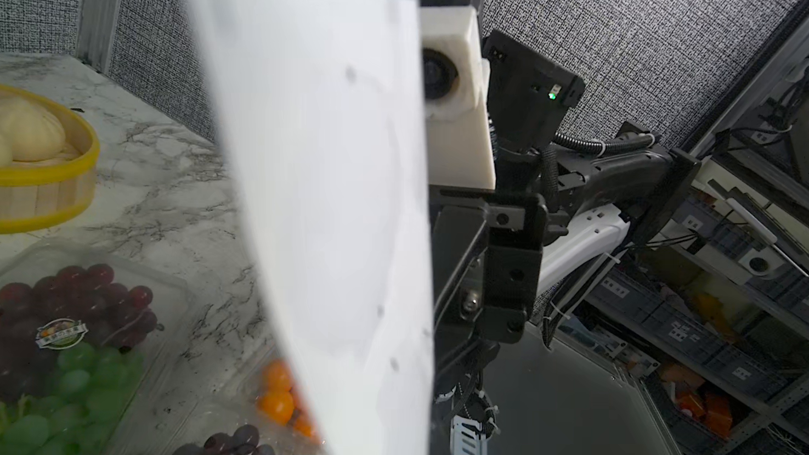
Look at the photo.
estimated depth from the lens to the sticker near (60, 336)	0.240 metres
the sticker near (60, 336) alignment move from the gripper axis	0.229 metres left and 0.085 metres down
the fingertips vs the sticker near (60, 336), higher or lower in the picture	lower
